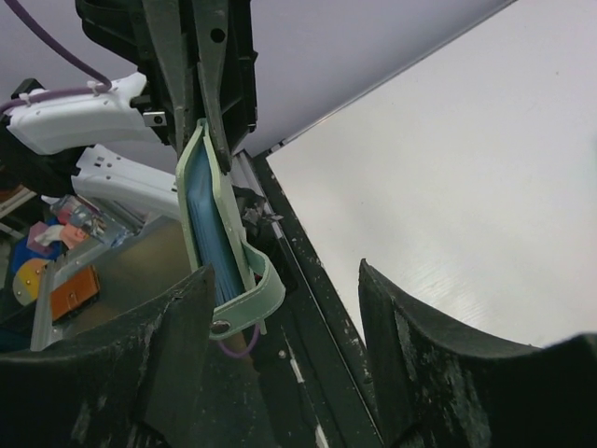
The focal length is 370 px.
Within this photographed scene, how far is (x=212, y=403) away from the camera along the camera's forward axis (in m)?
0.53

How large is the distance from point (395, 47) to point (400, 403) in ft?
2.75

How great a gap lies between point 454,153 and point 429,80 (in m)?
0.20

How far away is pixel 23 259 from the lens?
207.7 centimetres

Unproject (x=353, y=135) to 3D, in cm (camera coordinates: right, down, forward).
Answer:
(10.3, -17.8, 72.1)

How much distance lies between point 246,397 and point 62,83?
1.941 ft

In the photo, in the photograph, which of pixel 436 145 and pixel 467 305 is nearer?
pixel 467 305

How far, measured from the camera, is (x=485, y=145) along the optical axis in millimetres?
586

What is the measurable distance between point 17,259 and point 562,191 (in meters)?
2.57

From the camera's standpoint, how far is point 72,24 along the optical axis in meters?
0.56

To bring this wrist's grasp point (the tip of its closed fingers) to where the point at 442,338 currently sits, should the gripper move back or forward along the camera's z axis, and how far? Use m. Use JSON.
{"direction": "back", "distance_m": 0.074}

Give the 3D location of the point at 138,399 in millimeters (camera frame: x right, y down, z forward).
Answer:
(-35, 37, 77)

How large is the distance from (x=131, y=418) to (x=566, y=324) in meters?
0.49

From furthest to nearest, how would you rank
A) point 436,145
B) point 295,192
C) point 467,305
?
point 295,192 > point 436,145 > point 467,305

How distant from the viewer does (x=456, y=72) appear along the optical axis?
702 mm

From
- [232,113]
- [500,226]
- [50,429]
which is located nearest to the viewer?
[50,429]

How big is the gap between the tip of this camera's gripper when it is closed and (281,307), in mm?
442

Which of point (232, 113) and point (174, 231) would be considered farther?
point (174, 231)

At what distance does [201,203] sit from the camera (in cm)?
16.1

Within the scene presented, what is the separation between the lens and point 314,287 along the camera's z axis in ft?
1.89

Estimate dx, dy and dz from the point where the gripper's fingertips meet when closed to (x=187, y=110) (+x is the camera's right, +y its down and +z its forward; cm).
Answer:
(-5.5, -8.2, 4.7)

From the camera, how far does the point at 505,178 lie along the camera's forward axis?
0.54m

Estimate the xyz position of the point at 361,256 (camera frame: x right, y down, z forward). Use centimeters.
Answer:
(9.4, 4.7, 56.9)

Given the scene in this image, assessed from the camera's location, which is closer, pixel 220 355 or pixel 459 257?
pixel 459 257

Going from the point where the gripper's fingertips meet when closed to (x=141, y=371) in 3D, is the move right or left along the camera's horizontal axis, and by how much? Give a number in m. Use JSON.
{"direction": "left", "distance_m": 0.028}

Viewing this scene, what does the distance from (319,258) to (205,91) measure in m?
0.43

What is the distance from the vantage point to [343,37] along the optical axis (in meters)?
0.73
